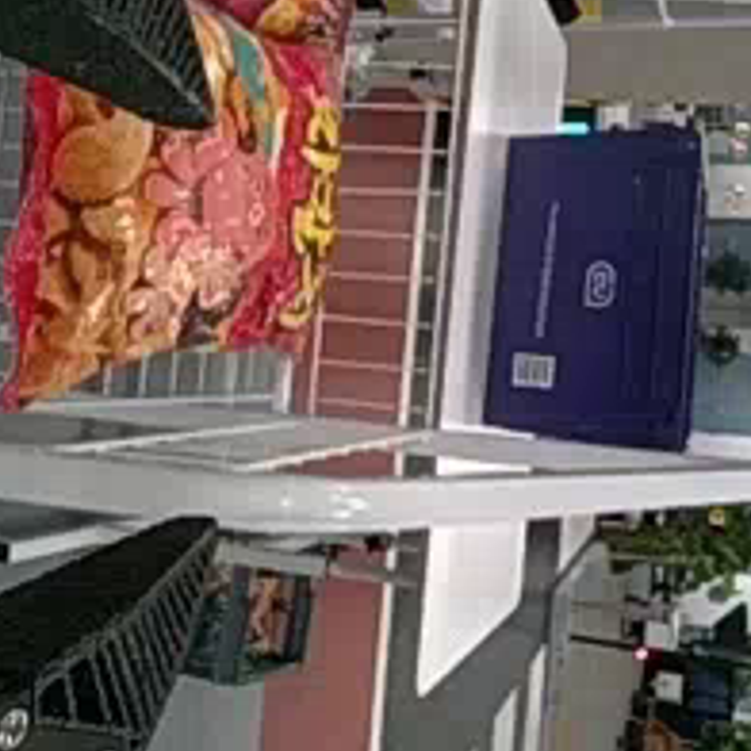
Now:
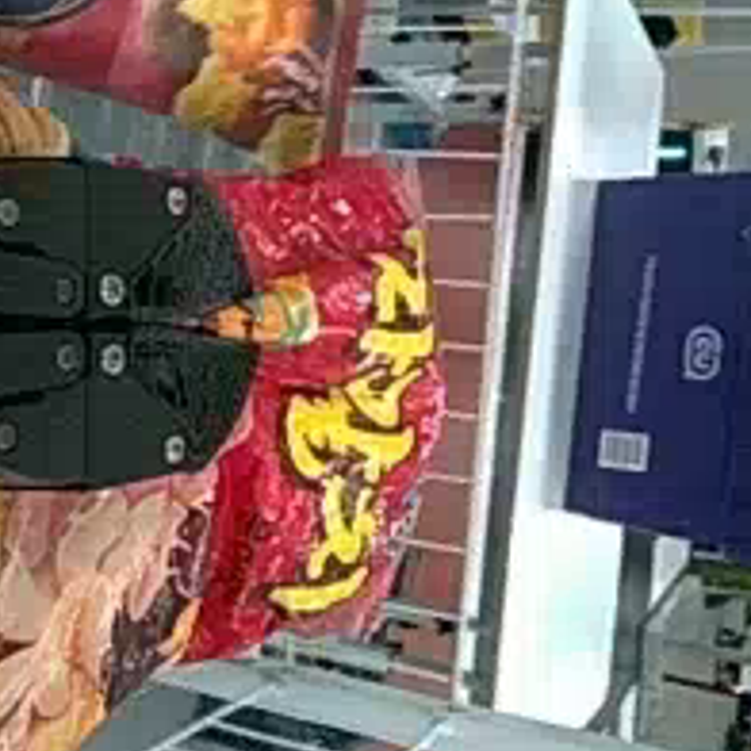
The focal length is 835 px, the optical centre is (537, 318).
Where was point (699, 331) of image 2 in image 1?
[597, 266]
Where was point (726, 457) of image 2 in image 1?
[620, 372]
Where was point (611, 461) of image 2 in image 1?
[522, 379]
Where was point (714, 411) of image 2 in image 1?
[610, 335]
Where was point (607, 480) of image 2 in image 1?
[519, 396]
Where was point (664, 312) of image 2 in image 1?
[566, 250]
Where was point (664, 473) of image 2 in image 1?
[568, 387]
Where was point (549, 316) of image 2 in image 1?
[469, 250]
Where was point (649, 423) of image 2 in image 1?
[555, 346]
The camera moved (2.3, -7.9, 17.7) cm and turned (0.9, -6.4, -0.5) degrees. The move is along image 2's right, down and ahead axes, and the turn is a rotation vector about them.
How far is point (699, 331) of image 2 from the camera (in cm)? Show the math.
Match in image 1: (597, 266)
Lens distortion: small
With the camera's turn undone = (597, 266) rotated by (-0.9, 6.4, 0.5) degrees = (692, 279)
Parallax in y = 279 - 331 = -52 px
Pixels from centre = 279 - 318 = -39 px
Depth = (focal length * move down - pixels from centre * move ahead) / parallax = (835 * (-7.9) - (-39) * 17.7) / (-52) = (-6596.5 - (-690.3)) / (-52) = -5906.2 / (-52) = 113.6 cm
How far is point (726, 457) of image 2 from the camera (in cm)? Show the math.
Match in image 1: (620, 372)
Lens distortion: small
With the camera's turn undone = (620, 372) rotated by (-0.9, 6.4, 0.5) degrees = (715, 387)
Parallax in y = 387 - 457 = -70 px
Pixels from centre = 387 - 318 = 69 px
Depth = (focal length * move down - pixels from centre * move ahead) / parallax = (835 * (-7.9) - 69 * 17.7) / (-70) = (-6596.5 - 1221.3) / (-70) = -7817.8 / (-70) = 111.7 cm
